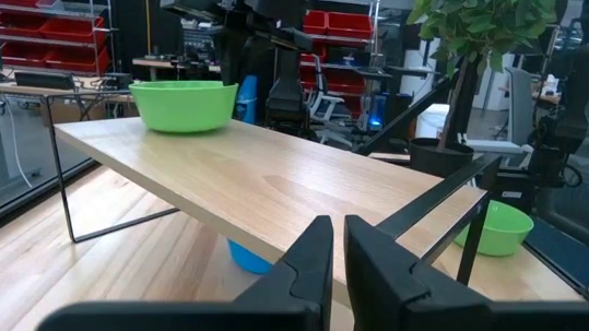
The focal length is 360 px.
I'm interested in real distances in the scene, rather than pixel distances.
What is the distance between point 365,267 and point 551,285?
0.478 metres

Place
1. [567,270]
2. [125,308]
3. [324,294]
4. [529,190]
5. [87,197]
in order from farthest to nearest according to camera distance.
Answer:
[529,190] → [87,197] → [567,270] → [324,294] → [125,308]

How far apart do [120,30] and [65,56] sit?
0.621m

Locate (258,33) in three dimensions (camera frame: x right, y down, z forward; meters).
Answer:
(-0.043, -0.158, 0.428)

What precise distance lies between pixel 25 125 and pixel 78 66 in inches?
31.39

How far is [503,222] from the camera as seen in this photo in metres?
0.511

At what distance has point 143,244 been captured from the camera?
1.552ft

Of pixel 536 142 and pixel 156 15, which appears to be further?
pixel 156 15

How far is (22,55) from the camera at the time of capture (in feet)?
12.064

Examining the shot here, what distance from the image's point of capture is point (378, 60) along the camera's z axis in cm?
353.2

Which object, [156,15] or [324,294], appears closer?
[324,294]

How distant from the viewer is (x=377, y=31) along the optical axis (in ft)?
11.522

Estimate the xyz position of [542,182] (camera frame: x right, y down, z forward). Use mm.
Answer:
(578, 41, 795)

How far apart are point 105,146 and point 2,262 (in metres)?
0.219

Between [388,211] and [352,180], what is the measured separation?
60 mm

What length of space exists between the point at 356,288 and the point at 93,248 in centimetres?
45.8

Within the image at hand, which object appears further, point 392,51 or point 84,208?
point 392,51

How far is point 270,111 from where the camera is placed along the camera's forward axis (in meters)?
0.719

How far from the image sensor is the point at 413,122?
77.6 centimetres

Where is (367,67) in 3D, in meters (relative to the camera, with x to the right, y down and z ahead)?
(0.750, -1.002, 3.604)

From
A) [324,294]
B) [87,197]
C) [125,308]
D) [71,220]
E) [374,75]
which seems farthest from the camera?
[374,75]

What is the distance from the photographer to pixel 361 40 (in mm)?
3650

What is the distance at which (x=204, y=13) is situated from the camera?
1.280ft
